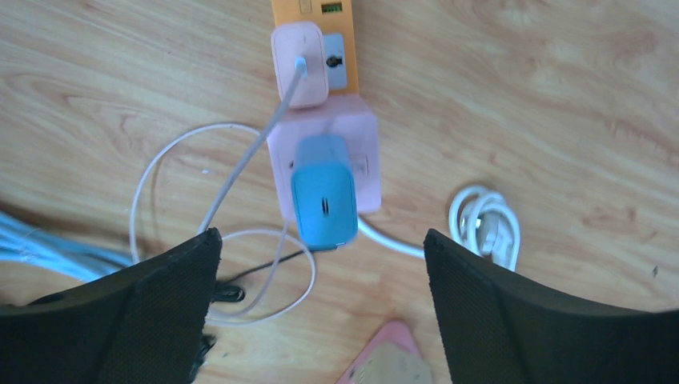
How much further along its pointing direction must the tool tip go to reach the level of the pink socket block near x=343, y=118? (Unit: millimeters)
Still 65 mm.

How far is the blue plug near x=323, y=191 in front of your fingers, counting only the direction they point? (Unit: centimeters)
2.0 cm or so.

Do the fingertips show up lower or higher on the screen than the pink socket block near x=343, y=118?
The fingertips are lower in the 2D image.

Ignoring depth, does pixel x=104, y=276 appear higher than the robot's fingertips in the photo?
No.

